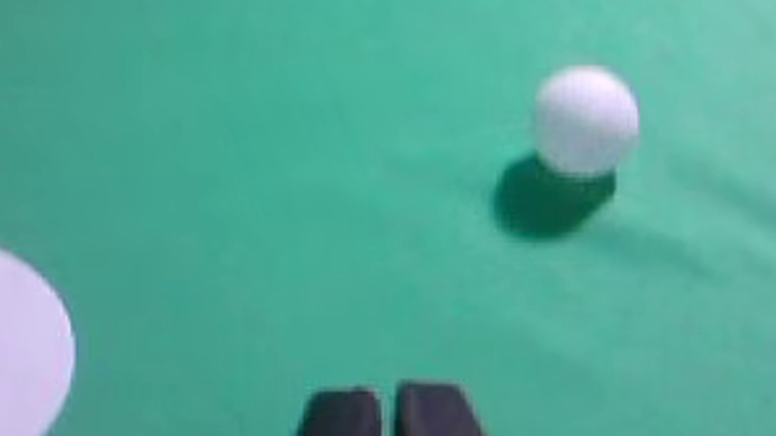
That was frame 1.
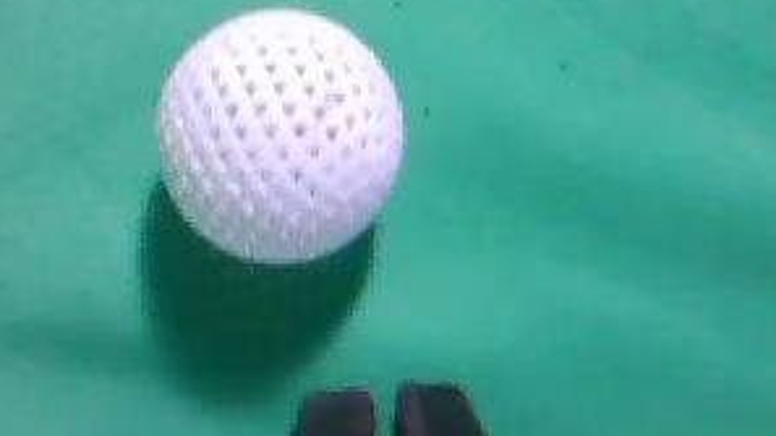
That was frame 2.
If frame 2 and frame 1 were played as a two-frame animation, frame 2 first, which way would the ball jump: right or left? Right.
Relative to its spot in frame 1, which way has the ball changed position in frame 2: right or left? Left.
